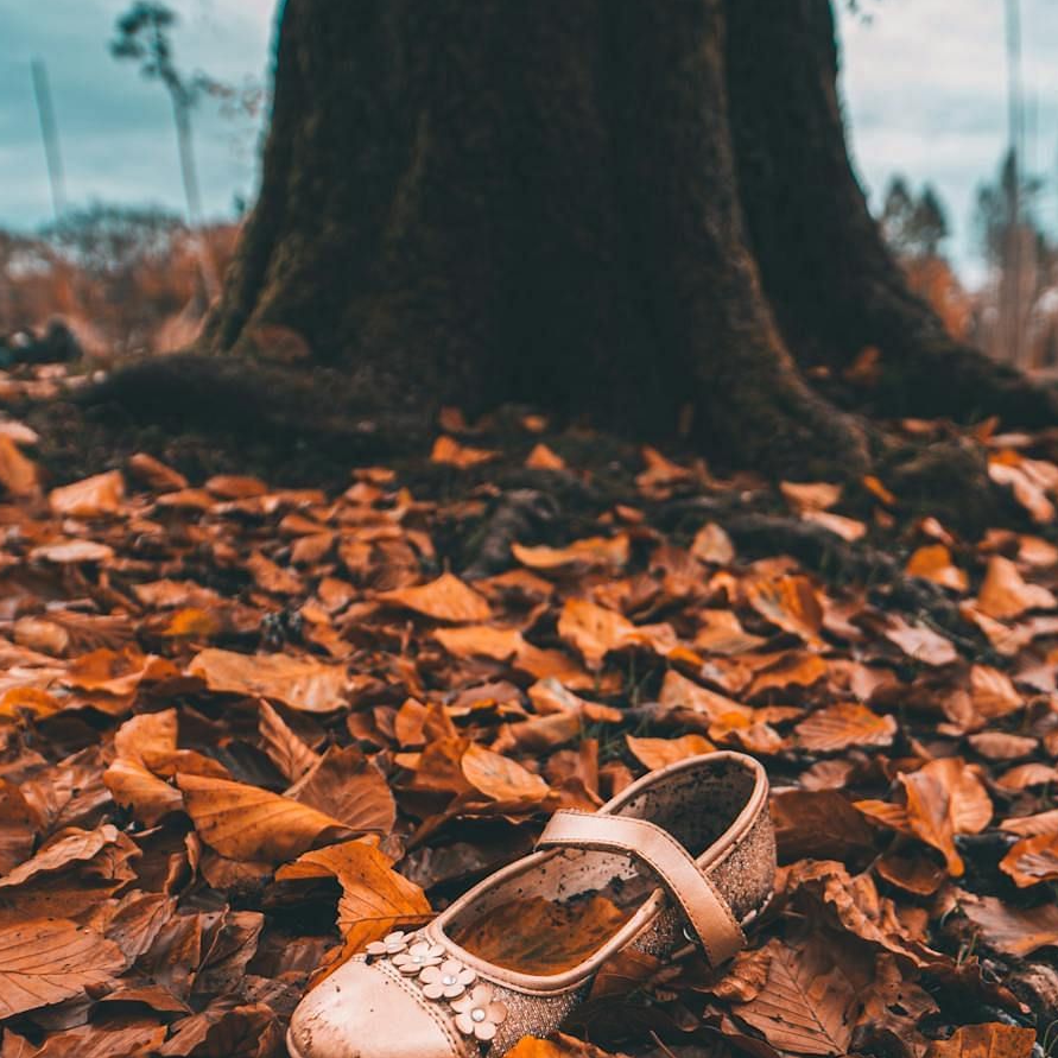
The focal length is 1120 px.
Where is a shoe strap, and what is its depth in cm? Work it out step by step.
Pixel: (664, 868)
Opposite edges: (563, 811), (743, 936)
Span in the image = sqrt((743 - 563)**2 + (936 - 811)**2) = 219 px
Actual span ~ 6.4 cm
Depth = focal length * actual span / span in the image = 1120 * 6.4 / 219 = 32.7 cm
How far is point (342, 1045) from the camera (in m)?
0.278
